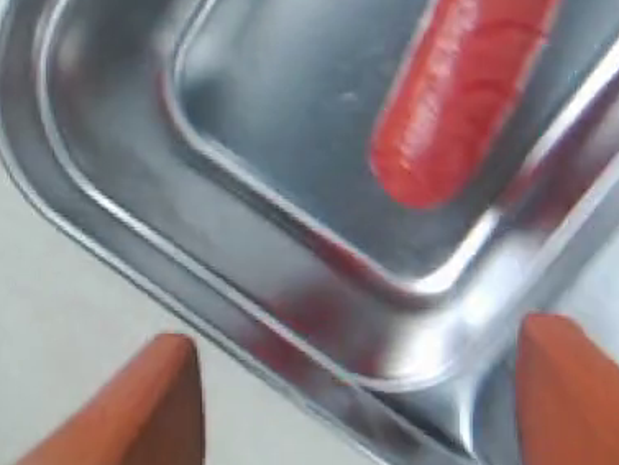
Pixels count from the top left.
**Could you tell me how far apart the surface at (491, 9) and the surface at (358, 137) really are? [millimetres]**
55 mm

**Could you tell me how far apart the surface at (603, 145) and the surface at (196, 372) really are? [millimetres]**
130 mm

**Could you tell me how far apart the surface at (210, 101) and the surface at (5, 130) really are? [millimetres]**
60 mm

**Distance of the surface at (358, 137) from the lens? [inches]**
8.6 in

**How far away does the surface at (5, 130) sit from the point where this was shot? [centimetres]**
18.6 cm

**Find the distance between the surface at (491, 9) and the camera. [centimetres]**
17.9 cm

